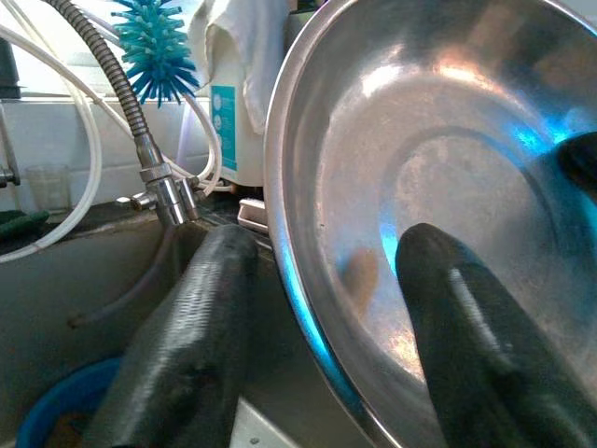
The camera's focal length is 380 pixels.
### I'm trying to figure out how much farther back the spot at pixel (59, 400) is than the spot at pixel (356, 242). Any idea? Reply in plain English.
The spot at pixel (59, 400) is farther from the camera than the spot at pixel (356, 242) by 26.7cm.

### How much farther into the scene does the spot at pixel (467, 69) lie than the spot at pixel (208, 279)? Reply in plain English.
The extra depth of the spot at pixel (467, 69) over the spot at pixel (208, 279) is 9.4cm.

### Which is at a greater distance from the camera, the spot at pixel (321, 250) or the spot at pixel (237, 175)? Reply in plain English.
Comparing the spot at pixel (237, 175) and the spot at pixel (321, 250), the more distant object is the spot at pixel (237, 175).

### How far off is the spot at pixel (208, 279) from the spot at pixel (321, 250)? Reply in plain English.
The spot at pixel (321, 250) and the spot at pixel (208, 279) are 5.0cm apart.

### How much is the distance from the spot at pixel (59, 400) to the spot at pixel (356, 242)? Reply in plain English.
The estimated distance from the spot at pixel (356, 242) to the spot at pixel (59, 400) is 42.9cm.

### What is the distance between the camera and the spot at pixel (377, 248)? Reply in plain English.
The image puts the spot at pixel (377, 248) at a depth of 13.0cm.

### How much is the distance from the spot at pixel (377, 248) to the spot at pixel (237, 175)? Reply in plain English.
Taking depth into account, the spot at pixel (377, 248) and the spot at pixel (237, 175) are 34.7cm apart.

